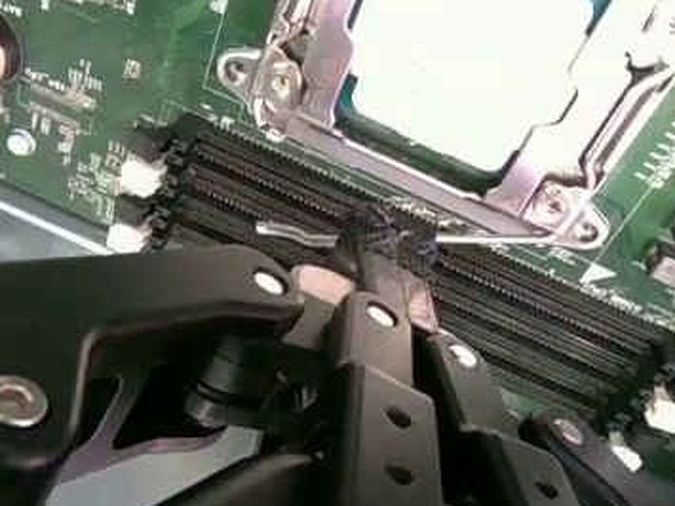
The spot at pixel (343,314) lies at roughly 11.5 cm from the camera.
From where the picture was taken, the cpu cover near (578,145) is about 17.1 cm away.
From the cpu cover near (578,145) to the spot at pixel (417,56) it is 4.1 cm.
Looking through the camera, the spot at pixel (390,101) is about 17.3 cm away.
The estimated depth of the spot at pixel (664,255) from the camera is 18.0 cm.
